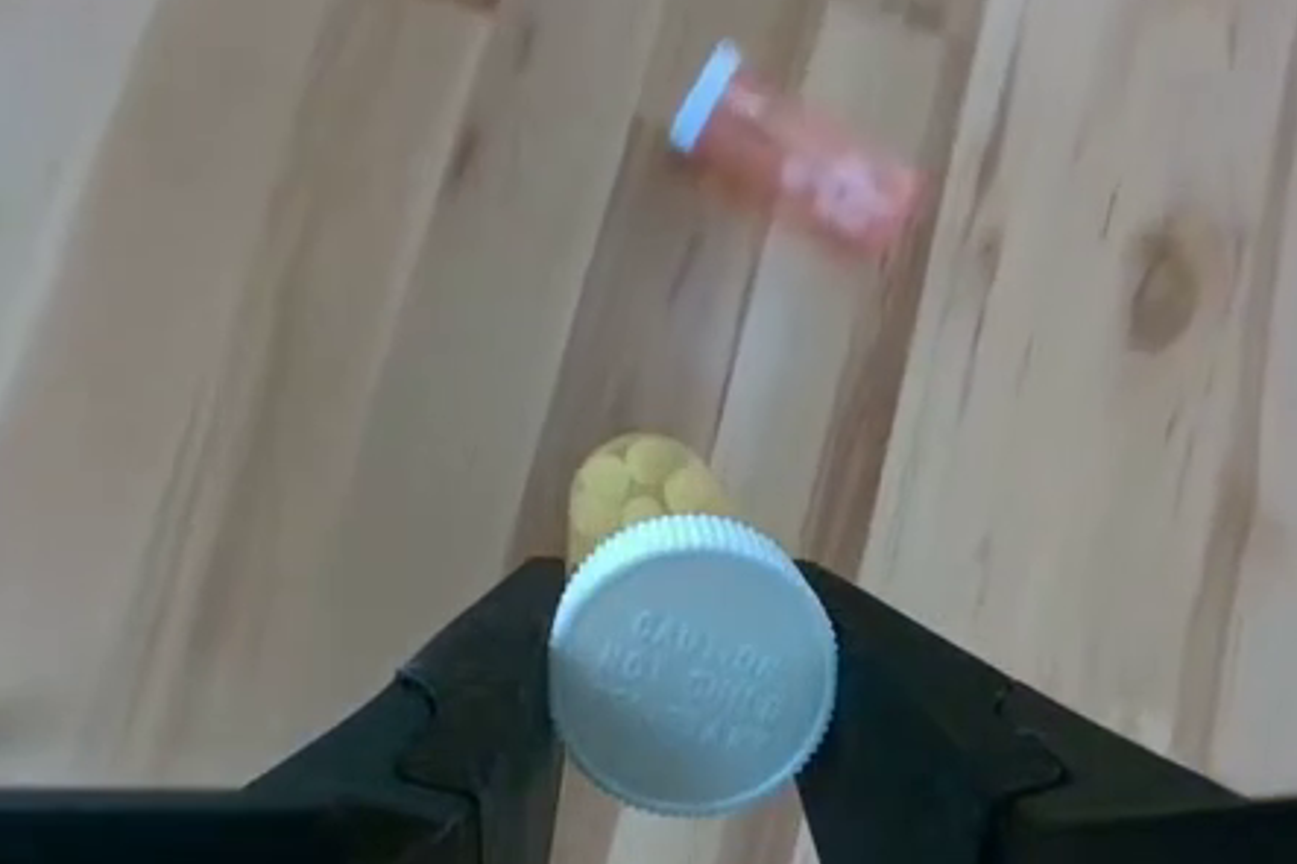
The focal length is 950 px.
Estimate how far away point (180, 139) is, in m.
0.251
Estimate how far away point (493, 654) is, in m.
0.078
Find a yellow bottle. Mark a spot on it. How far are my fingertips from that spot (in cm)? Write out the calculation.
Where the fingertips would meet: at (688, 608), depth ≈ 11.0 cm
Yellow bottle: at (689, 657), depth ≈ 8.1 cm
Forward = object depth - fingertip depth = 8.1 - 11.0 = -2.9 cm
Right of the fingertips ≈ -0.3 cm
Down from the fingertips ≈ -0.1 cm
Distance = √(forward² + right² + down²) = √((-2.9)² + (-0.3)² + (-0.1)²) = 2.9 cm
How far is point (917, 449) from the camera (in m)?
0.247
